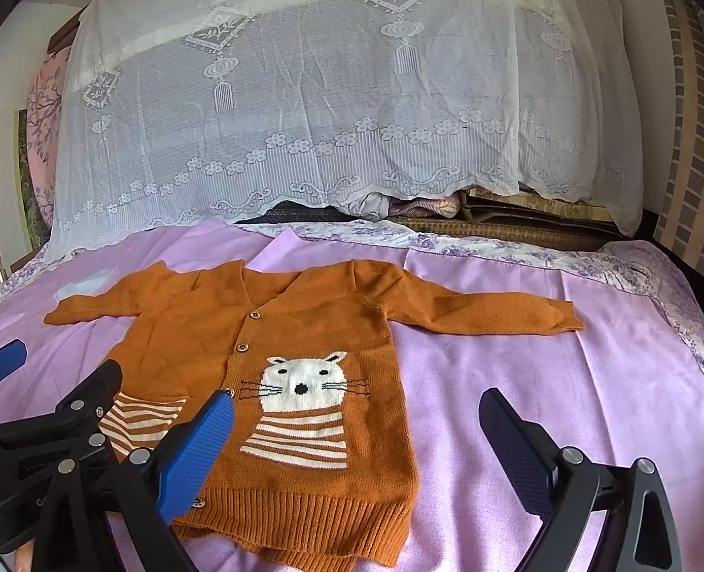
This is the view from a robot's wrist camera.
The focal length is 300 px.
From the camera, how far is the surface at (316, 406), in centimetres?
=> The camera depth at the surface at (316, 406) is 21.8 centimetres.
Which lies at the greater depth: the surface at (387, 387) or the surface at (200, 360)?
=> In this photo, of the surface at (387, 387) and the surface at (200, 360), the more distant one is the surface at (200, 360).
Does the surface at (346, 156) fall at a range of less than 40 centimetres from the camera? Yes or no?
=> no
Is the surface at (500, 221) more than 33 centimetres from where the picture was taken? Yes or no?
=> yes
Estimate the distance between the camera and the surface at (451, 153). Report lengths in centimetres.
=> As far as I can tell, the surface at (451, 153) is 59.3 centimetres from the camera.
